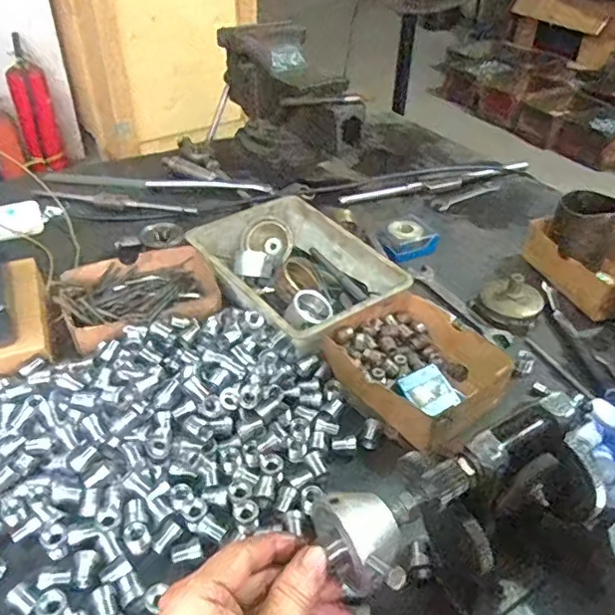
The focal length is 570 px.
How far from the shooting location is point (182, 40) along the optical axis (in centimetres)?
198.0

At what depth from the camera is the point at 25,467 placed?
1.638 feet

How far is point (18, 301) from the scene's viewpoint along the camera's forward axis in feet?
2.041

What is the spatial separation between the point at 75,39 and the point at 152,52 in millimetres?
303

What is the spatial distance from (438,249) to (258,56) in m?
0.504

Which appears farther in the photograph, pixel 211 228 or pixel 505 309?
pixel 211 228

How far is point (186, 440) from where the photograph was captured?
20.36 inches

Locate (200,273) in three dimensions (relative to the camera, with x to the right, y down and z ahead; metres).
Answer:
(-0.138, -0.044, 0.735)

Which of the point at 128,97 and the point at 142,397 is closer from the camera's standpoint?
the point at 142,397

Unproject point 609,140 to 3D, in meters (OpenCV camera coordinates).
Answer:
(1.326, -0.732, 2.493)

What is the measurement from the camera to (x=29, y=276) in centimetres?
64.7

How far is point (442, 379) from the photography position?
581 mm

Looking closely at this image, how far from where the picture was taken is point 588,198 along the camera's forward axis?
750mm

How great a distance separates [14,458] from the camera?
1.643 feet

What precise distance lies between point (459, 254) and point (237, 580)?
651mm

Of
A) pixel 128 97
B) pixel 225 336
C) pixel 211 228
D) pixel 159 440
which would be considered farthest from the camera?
pixel 128 97

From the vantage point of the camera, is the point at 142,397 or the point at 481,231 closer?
the point at 142,397

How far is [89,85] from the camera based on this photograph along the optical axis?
2094 millimetres

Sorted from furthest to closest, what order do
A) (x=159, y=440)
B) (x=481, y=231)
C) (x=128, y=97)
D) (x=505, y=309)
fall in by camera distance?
(x=128, y=97) → (x=481, y=231) → (x=505, y=309) → (x=159, y=440)

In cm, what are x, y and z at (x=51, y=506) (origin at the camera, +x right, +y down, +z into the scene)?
(-21.6, 16.8, 47.9)

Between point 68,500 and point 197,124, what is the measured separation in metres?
1.845

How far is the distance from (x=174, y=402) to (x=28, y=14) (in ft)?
6.719

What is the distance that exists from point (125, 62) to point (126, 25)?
0.420ft
